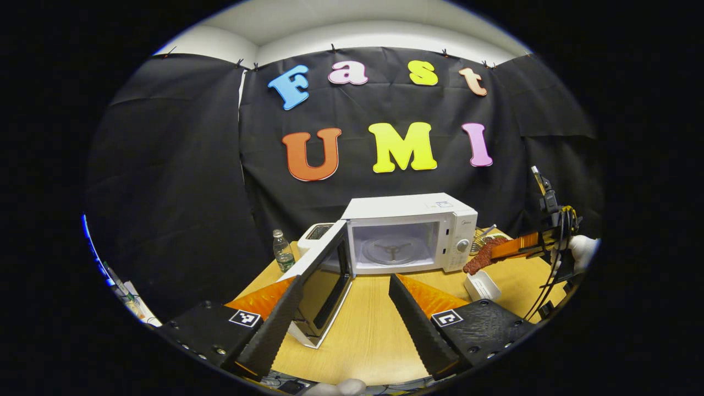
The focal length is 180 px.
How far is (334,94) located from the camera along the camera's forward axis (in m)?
0.772

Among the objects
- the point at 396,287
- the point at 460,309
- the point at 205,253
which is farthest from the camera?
the point at 205,253

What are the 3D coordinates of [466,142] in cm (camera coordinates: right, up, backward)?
(63.0, 35.9, -75.3)

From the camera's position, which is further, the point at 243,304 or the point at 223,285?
the point at 223,285

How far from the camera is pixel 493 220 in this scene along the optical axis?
0.785 meters

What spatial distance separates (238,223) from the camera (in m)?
0.757

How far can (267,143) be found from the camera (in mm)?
803

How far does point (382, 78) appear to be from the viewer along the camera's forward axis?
740mm

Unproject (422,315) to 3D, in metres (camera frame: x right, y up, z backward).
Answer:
(0.041, -0.074, -0.073)

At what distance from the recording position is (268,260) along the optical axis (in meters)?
0.896

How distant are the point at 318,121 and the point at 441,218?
75.5 cm

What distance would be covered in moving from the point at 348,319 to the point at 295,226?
644mm

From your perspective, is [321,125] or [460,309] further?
[321,125]

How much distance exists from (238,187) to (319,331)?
802 mm

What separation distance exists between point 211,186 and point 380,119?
911 millimetres

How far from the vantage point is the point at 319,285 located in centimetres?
30.4

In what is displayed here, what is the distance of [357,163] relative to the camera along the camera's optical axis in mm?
844

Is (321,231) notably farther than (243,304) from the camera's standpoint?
Yes

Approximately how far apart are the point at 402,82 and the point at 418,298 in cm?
107.1

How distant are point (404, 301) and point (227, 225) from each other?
0.879 meters

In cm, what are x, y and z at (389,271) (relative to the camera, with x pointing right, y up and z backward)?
(12.4, -25.8, -51.3)

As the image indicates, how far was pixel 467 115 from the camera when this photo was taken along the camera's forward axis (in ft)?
2.383

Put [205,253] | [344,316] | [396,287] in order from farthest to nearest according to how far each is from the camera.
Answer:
[205,253] > [344,316] > [396,287]
